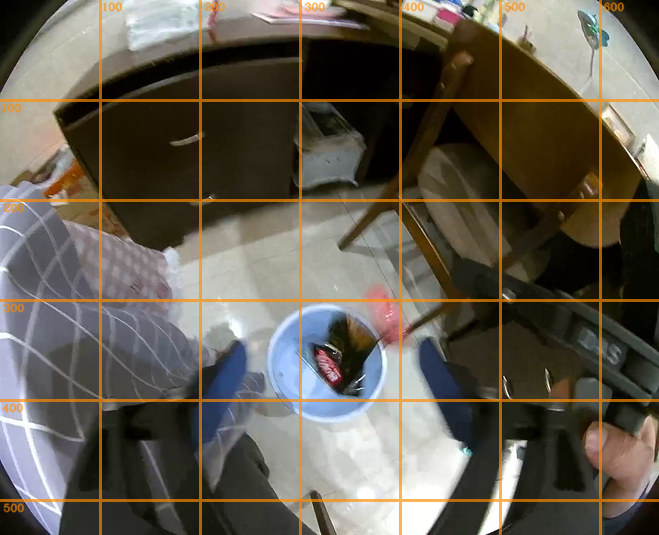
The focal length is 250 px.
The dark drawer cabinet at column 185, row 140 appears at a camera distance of 466 millimetres.
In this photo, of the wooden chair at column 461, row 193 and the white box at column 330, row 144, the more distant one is the white box.
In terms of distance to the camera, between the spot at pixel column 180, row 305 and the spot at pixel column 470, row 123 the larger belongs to the spot at pixel column 180, row 305.
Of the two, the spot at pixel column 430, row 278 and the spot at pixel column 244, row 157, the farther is the spot at pixel column 430, row 278.
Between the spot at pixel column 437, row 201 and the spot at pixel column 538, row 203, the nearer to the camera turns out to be the spot at pixel column 538, row 203.
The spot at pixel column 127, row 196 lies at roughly 500 millimetres from the camera.
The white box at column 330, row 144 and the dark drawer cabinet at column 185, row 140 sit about 468 millimetres from each other.
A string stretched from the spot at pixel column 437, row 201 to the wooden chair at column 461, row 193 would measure 84 millimetres.
